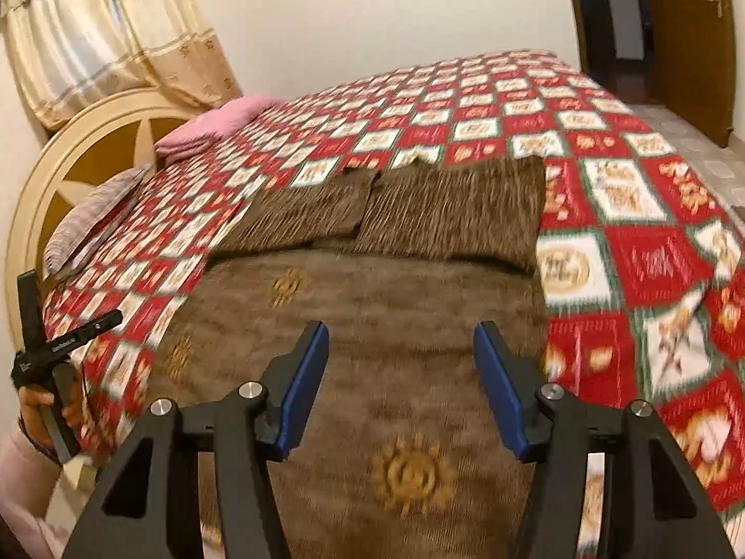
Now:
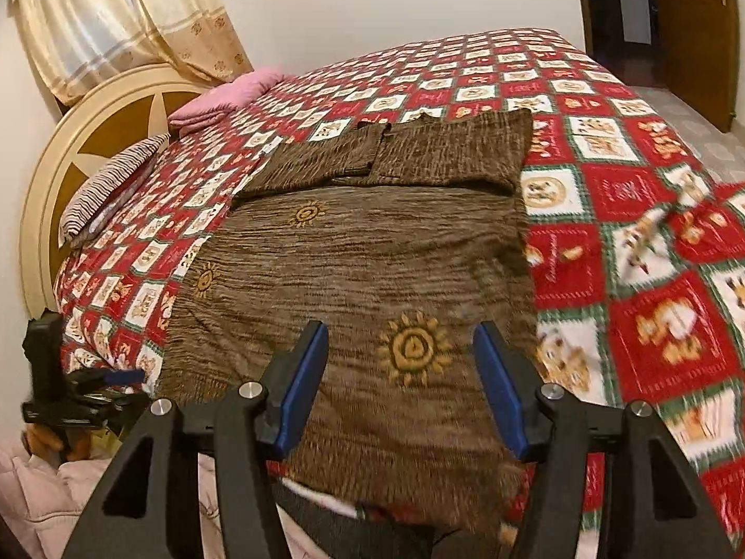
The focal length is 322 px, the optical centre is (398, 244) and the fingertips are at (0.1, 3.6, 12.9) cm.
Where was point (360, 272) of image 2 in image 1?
[348, 376]
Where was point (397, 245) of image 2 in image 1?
[389, 347]
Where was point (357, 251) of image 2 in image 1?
[342, 349]
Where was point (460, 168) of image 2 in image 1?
[463, 237]
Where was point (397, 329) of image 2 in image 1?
[393, 453]
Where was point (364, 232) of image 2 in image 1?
[351, 324]
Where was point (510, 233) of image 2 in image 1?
[527, 336]
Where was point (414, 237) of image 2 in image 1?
[411, 337]
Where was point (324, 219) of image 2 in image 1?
[306, 297]
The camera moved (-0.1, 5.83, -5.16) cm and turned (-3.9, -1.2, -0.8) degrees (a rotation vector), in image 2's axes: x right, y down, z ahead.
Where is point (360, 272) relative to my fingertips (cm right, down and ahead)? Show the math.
In image 1: (348, 376)
Lens distortion: too large to triangulate
Depth ≈ 27.2 cm
Right of the camera = (x - centre x) × depth / focal length = (360 - 398) × 27.2 / 322 = -3.2 cm
Down from the camera = (y - centre y) × depth / focal length = (272 - 244) × 27.2 / 322 = 2.4 cm
From the fingertips = (right, down, depth) - fingertips = (-3.2, 2.4, 27.2) - (0.1, 3.6, 12.9) = (-3.3, -1.2, 14.3) cm
Between the fingers? no
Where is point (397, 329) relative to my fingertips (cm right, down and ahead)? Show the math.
In image 1: (393, 453)
Lens distortion: too large to triangulate
Depth ≈ 23.1 cm
Right of the camera ≈ -0.1 cm
Down from the camera ≈ 6.3 cm
From the fingertips = (right, down, depth) - fingertips = (-0.1, 6.3, 23.1) - (0.1, 3.6, 12.9) = (-0.2, 2.7, 10.2) cm
Between the fingers? no
